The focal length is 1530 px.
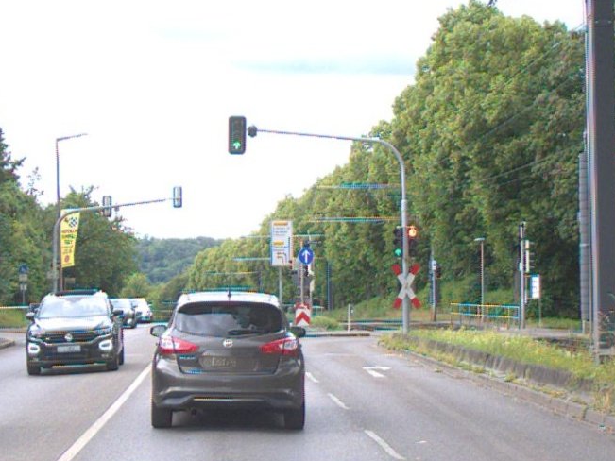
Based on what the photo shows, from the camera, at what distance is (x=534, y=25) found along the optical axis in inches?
2895

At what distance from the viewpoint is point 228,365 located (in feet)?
54.1

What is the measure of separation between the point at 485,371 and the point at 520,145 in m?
43.3

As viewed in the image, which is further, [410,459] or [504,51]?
[504,51]

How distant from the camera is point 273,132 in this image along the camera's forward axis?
44.0m

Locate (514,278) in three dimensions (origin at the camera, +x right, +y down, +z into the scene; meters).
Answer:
(10.47, 2.32, 77.78)

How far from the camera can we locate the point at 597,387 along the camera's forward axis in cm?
2060

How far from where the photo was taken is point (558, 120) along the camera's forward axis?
6817cm

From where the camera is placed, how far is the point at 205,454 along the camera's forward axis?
14291 mm

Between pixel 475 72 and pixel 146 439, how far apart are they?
60131 millimetres

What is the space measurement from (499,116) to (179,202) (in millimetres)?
15403

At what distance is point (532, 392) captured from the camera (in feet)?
75.3

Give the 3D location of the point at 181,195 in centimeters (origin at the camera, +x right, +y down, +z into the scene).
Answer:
(-600, -161, 7260)

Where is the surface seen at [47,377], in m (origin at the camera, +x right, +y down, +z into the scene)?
(-4.91, 2.64, 28.55)

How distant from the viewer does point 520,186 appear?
73.3m

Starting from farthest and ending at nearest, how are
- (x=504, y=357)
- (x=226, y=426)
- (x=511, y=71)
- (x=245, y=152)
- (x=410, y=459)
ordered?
1. (x=511, y=71)
2. (x=245, y=152)
3. (x=504, y=357)
4. (x=226, y=426)
5. (x=410, y=459)

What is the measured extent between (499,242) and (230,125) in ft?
106

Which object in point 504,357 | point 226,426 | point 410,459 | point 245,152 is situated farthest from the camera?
point 245,152

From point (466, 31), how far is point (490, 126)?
6547 millimetres

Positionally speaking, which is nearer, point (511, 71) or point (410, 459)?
point (410, 459)

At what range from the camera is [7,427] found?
58.5 feet

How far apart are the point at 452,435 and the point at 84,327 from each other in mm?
14520
